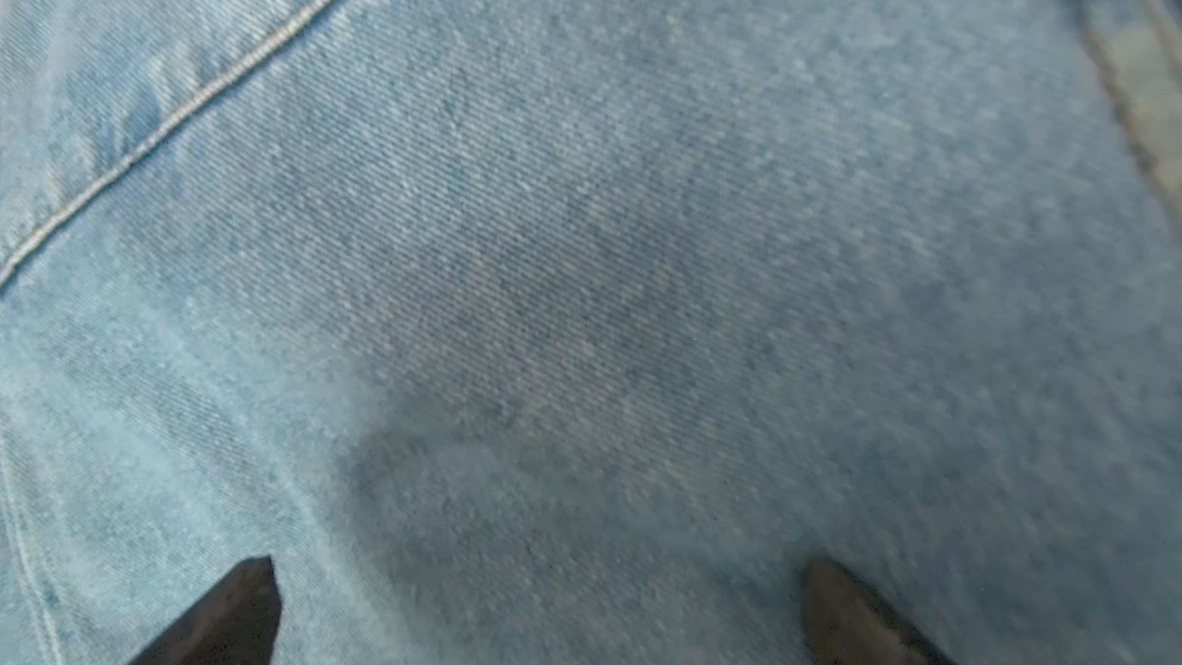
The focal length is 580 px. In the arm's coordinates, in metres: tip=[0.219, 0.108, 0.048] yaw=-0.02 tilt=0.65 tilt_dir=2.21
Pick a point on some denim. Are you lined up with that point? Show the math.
Denim: pixel (566, 200)
Spot straight below the gripper: (552, 568)
Error right in the image ≈ 0.006 m
Error up in the image ≈ 0.059 m
Image right, in the arm's axes = (cos(yaw), sin(yaw)) = (cos(-0.02), sin(-0.02)) = (1.000, -0.020)
Image up, in the arm's axes = (-sin(yaw), cos(yaw)) = (0.020, 1.000)
Move = error right × image right + error up × image up = 0.006 × (1.000, -0.020) + 0.059 × (0.020, 1.000) = (0.007, 0.059) m
New position = tip + move = (0.219, 0.108) + (0.007, 0.059) = (0.226, 0.167) m
Distance to move = √(0.007² + 0.059²) = 0.059 m
Lined up (within 0.02 m)? 0.059 ≥ 0.02, so no
